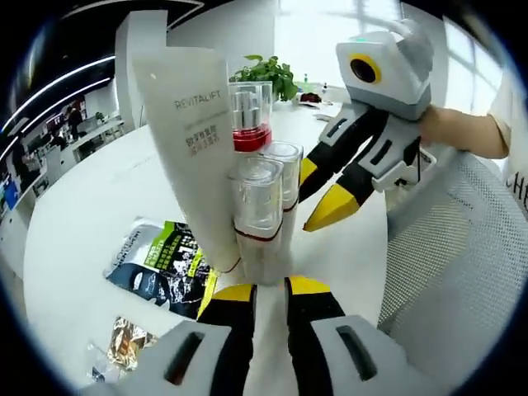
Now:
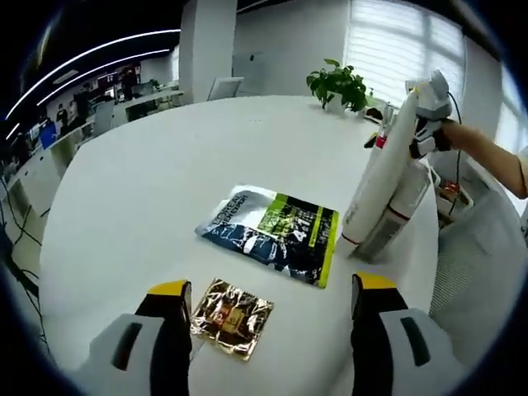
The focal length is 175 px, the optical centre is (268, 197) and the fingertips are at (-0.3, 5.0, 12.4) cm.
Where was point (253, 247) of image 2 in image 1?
[140, 283]
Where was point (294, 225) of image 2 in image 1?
[176, 255]
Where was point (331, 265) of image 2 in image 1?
[212, 294]
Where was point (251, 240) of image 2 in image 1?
[138, 277]
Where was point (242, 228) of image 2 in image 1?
[132, 265]
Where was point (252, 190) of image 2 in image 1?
[147, 223]
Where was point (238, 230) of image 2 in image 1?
[129, 269]
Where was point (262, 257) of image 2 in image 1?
[146, 293]
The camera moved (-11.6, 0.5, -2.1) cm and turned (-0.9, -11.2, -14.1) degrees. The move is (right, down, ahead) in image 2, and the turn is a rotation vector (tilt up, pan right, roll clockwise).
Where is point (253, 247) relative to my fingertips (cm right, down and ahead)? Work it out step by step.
Match in image 1: (140, 283)
Lens distortion: too large to triangulate
Depth ~ 18.6 cm
Right of the camera = (x - centre x) * depth / focal length = (253 - 268) * 18.6 / 175 = -1.6 cm
Down from the camera = (y - centre y) * depth / focal length = (247 - 197) * 18.6 / 175 = 5.3 cm
From the fingertips = (right, down, depth) - fingertips = (-1.6, 5.3, 18.6) - (-0.3, 5.0, 12.4) = (-1.3, 0.3, 6.2) cm
If I closed now, would that point be between the fingertips? no
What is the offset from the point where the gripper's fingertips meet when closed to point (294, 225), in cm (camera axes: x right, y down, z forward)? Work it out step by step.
Match in image 1: (176, 255)
Lens distortion: too large to triangulate
Depth ~ 21.3 cm
Right of the camera = (x - centre x) * depth / focal length = (294 - 268) * 21.3 / 175 = 3.2 cm
Down from the camera = (y - centre y) * depth / focal length = (225 - 197) * 21.3 / 175 = 3.4 cm
From the fingertips = (right, down, depth) - fingertips = (3.2, 3.4, 21.3) - (-0.3, 5.0, 12.4) = (3.5, -1.6, 8.9) cm
If I closed now, would that point be between the fingertips? no
